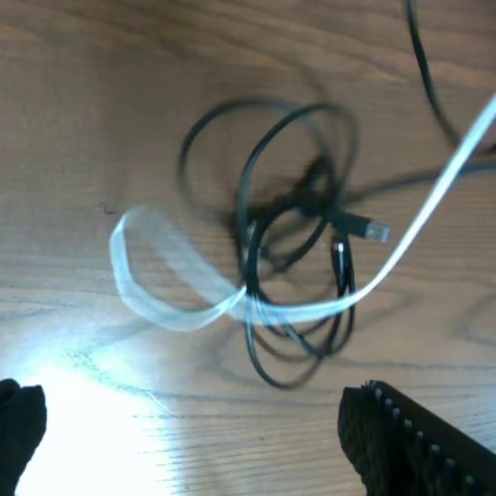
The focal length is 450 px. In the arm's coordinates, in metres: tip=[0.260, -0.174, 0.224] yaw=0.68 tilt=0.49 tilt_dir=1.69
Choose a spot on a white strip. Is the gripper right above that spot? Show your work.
White strip: pixel (141, 219)
Going straight down, the gripper lands at: (104, 279)
Error right in the image ≈ 0.025 m
Error up in the image ≈ 0.043 m
Image right, in the arm's axes = (cos(yaw), sin(yaw)) = (cos(0.68), sin(0.68)) = (0.778, 0.629)
Image up, in the arm's axes = (-sin(yaw), cos(yaw)) = (-0.629, 0.778)
Move = error right × image right + error up × image up = 0.025 × (0.778, 0.629) + 0.043 × (-0.629, 0.778) = (-0.008, 0.049) m
Goal = tip + move = (0.260, -0.174) + (-0.008, 0.049) = (0.252, -0.125) m
Length of the move = √((-0.008)² + 0.049²) = 0.050 m
Lined up (within 0.02 m)? 0.050 ≥ 0.02, so no
